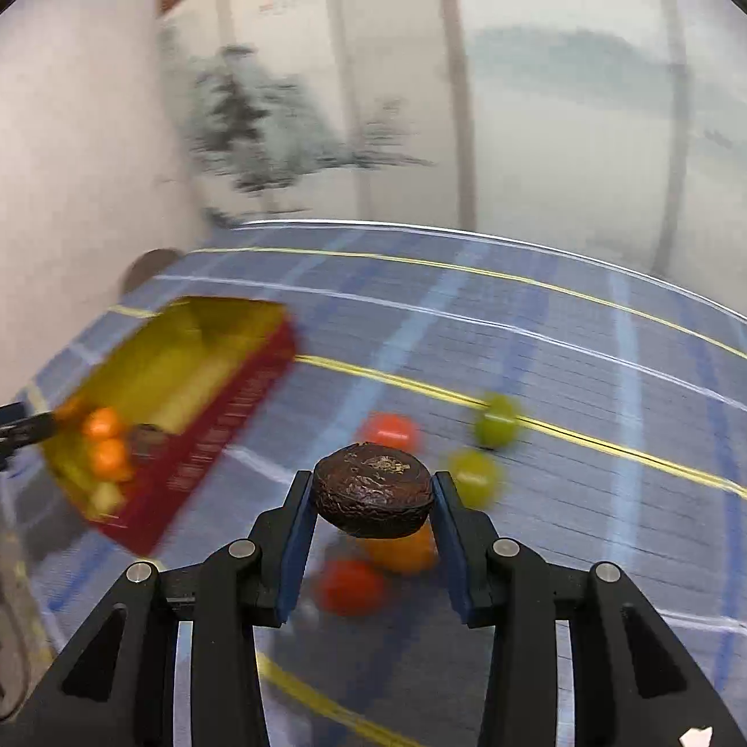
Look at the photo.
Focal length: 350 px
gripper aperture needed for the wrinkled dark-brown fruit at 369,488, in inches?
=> 1.5 inches
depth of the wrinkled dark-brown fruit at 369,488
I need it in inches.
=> 4.0 inches
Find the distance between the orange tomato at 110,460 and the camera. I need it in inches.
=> 8.8 inches
